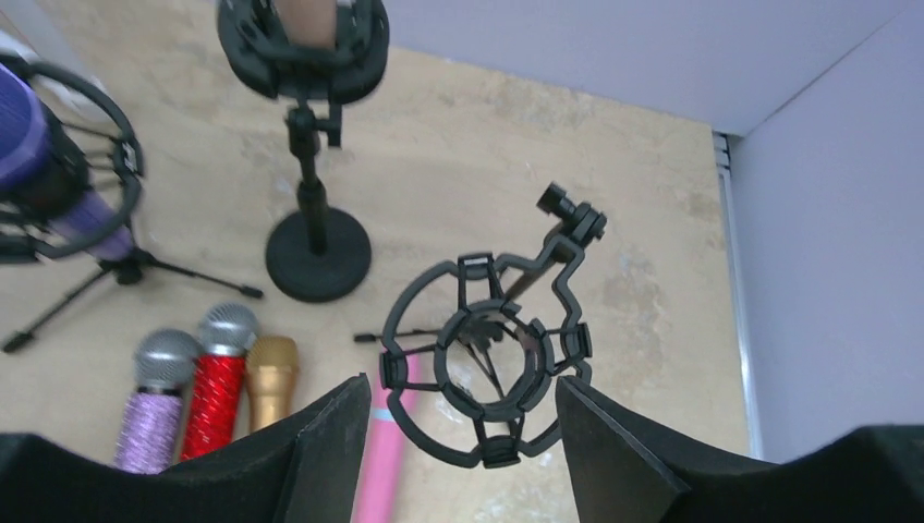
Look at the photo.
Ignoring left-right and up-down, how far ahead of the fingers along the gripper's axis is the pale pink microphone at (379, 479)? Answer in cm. Approx. 10.2 cm.
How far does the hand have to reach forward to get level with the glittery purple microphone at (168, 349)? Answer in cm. Approx. 17.3 cm.
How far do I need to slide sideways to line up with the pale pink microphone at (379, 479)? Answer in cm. 7.8 cm to the left.
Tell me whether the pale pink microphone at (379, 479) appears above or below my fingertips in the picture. Below.
